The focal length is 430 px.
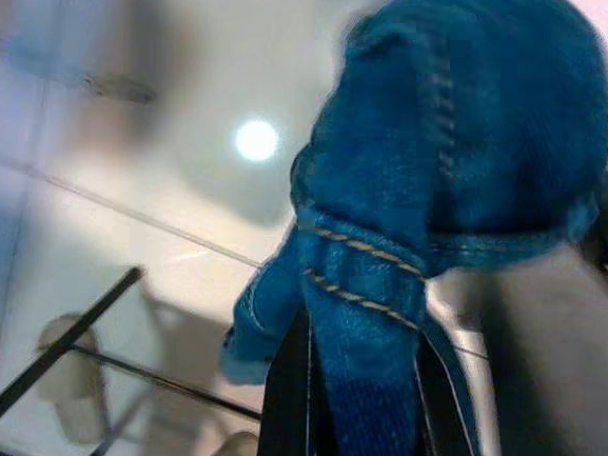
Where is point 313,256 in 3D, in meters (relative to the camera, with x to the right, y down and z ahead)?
(0.002, 0.005, 0.072)

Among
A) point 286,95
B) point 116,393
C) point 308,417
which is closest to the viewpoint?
point 308,417

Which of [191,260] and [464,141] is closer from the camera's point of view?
[464,141]

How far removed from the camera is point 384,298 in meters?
0.067

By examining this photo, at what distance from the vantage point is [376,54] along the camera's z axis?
0.082m

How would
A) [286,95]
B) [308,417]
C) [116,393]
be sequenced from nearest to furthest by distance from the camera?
[308,417]
[286,95]
[116,393]

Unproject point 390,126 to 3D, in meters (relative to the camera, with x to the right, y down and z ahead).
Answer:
(0.015, -0.018, 0.075)

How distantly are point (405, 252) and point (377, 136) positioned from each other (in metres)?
0.022

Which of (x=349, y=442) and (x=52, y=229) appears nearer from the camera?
(x=349, y=442)

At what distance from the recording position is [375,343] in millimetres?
66

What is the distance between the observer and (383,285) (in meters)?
0.067

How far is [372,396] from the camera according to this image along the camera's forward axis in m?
0.065

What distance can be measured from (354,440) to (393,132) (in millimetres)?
51

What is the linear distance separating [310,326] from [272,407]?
14 mm

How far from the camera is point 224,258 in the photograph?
745 mm

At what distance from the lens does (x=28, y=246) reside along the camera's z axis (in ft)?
2.671

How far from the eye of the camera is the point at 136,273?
2.572 ft

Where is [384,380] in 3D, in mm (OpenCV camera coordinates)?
(12, 24, 66)

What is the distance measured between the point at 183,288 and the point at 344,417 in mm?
742

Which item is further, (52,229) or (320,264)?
(52,229)

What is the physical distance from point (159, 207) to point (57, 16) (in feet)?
1.066

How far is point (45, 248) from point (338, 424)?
0.887m

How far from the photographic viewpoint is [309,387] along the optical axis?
67mm
